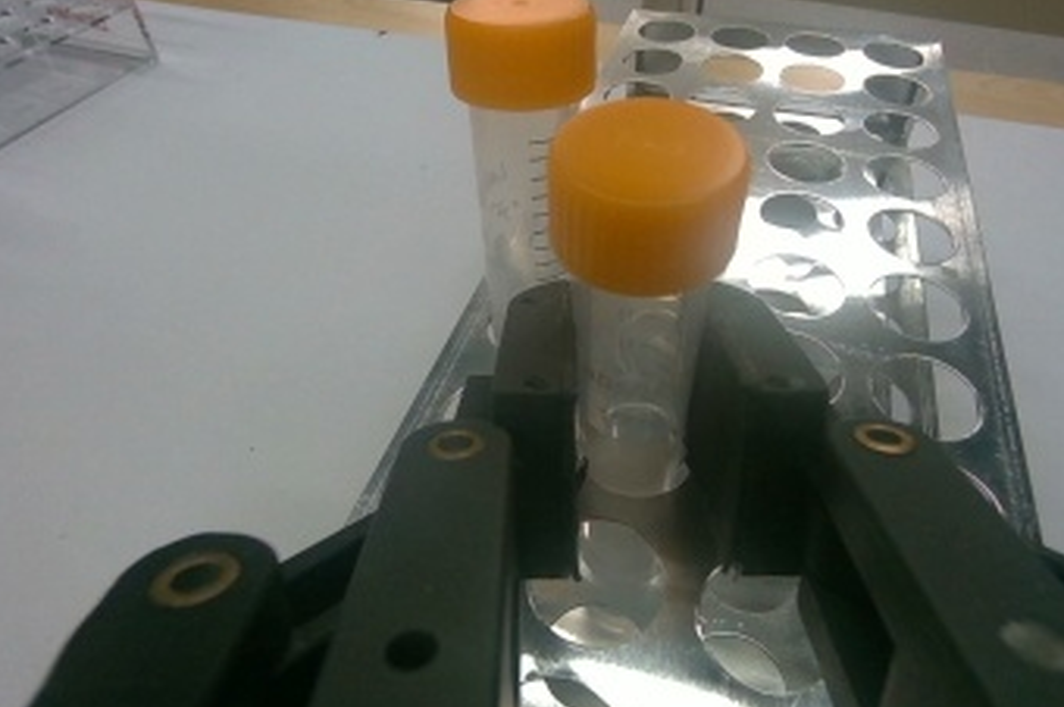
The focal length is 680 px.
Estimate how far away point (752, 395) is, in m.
0.075
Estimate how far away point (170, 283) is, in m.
0.242
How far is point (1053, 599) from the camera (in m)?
0.051
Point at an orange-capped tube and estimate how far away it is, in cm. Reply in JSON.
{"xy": [649, 157], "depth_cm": 5.9}
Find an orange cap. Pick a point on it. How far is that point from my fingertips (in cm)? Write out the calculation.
Where the fingertips would meet: pixel (635, 386), depth ≈ 11.2 cm
Orange cap: pixel (521, 29), depth ≈ 8.8 cm
Forward = object depth − fingertip depth = 8.8 − 11.2 = -2.4 cm
Right of the fingertips ≈ -1.7 cm
Down from the fingertips ≈ -4.8 cm
Distance = √(forward² + right² + down²) = √((-2.4)² + (-1.7)² + (-4.8)²) = 5.6 cm
